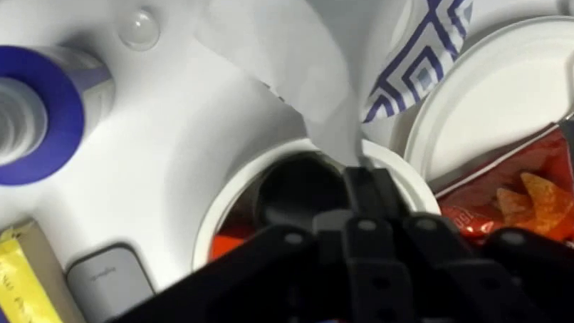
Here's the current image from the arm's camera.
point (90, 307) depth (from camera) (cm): 33
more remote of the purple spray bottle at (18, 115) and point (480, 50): point (480, 50)
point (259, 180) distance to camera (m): 0.29
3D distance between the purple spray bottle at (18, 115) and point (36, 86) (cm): 2
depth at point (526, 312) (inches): 4
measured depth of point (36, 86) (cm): 19
